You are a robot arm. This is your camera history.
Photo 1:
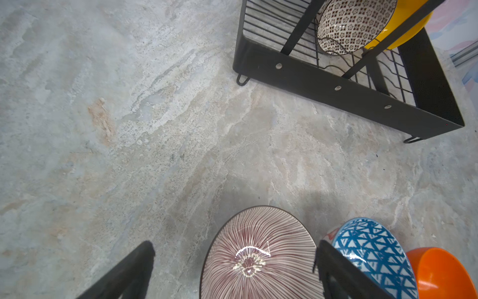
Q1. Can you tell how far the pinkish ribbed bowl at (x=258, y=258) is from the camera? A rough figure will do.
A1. 19 cm.

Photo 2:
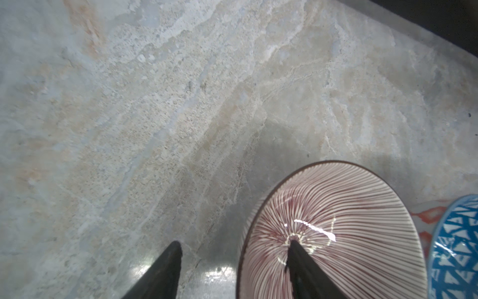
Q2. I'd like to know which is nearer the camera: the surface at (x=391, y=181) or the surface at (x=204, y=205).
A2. The surface at (x=204, y=205).

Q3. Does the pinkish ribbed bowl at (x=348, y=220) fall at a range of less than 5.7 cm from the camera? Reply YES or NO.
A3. NO.

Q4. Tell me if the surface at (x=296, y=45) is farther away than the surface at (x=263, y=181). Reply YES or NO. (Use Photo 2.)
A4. YES.

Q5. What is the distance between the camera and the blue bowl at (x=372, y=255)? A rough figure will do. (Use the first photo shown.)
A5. 21 cm.

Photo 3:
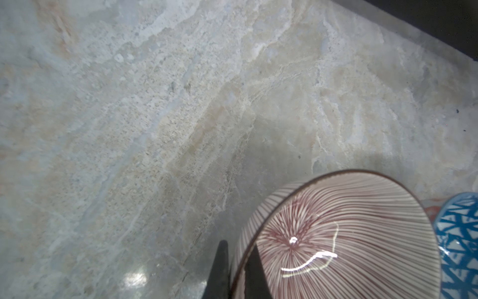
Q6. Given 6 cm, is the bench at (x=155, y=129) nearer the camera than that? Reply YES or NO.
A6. NO.

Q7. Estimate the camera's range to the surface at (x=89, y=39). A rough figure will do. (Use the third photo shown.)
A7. 12 cm.

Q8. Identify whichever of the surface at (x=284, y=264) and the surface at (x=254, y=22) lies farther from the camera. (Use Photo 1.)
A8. The surface at (x=254, y=22).

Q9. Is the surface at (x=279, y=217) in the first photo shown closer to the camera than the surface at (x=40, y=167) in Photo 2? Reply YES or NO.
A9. NO.

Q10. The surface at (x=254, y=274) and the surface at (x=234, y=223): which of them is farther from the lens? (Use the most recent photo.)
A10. The surface at (x=234, y=223).

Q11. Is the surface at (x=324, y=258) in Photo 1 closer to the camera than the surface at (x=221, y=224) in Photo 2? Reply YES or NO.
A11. YES.

